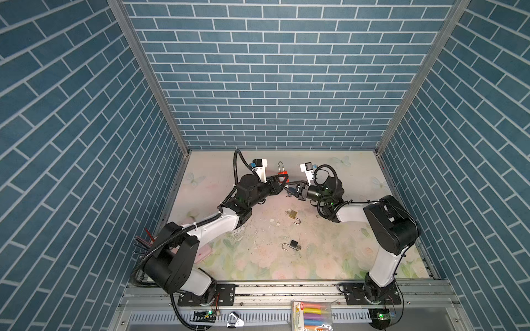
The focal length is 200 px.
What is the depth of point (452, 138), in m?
0.762
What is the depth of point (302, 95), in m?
0.992
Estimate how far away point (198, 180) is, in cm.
108.7
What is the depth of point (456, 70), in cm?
75.4
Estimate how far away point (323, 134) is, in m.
1.191
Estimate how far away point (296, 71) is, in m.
0.902
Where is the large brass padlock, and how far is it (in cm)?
(293, 213), 96.8 cm
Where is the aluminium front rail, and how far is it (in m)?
(442, 294), 0.773 m
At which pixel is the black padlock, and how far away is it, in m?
(294, 244), 0.864 m
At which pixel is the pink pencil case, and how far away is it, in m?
(206, 250), 0.829 m
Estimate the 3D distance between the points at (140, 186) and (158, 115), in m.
0.363
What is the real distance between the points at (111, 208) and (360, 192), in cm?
106.1
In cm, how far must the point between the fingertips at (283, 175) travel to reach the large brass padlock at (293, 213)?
24.3
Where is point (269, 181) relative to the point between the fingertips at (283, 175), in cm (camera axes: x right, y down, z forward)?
-5.5, 1.8, -9.4
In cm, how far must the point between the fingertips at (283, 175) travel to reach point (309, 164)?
11.2
